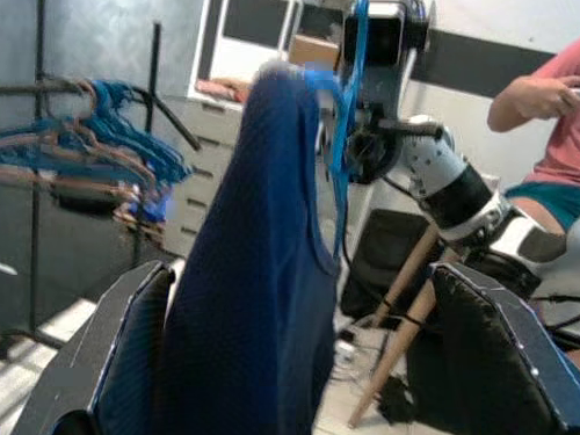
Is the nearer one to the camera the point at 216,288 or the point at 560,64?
the point at 216,288

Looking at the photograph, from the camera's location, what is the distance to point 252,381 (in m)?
0.085

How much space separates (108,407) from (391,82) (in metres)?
0.316

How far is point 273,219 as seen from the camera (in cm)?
9.0

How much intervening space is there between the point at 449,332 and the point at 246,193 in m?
0.052

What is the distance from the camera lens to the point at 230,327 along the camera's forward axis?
0.282 ft

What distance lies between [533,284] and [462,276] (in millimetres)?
377

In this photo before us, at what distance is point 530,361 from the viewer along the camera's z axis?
7.4 cm

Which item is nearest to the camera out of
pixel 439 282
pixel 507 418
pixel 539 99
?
pixel 507 418

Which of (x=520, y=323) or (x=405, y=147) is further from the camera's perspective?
(x=405, y=147)

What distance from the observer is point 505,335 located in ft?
0.264

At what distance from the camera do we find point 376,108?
0.347 m

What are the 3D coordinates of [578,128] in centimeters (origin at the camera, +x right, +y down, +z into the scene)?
(64.3, -20.1, 108.5)

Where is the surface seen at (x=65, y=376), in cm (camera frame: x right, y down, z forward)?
(-3.3, 2.3, 6.8)

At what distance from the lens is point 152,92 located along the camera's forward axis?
78.0 centimetres

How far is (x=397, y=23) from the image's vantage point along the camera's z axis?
1.027ft

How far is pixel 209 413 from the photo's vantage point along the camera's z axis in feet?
0.274

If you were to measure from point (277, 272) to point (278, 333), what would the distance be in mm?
12

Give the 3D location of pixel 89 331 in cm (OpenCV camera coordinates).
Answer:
(-3.3, 1.9, 7.7)

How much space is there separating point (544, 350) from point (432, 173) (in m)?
0.339

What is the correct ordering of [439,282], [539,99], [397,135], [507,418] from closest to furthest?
[507,418]
[439,282]
[397,135]
[539,99]

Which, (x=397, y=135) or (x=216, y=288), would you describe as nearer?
(x=216, y=288)
